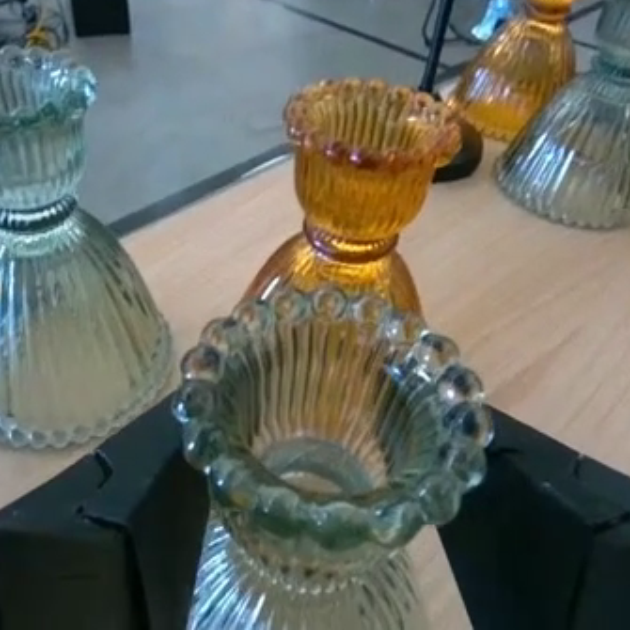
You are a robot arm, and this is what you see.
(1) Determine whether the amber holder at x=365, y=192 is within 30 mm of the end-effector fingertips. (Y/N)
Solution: N
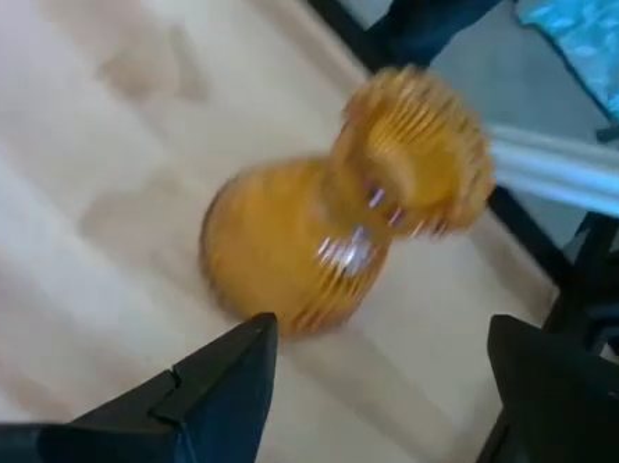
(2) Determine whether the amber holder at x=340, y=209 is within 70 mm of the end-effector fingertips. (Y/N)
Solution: Y
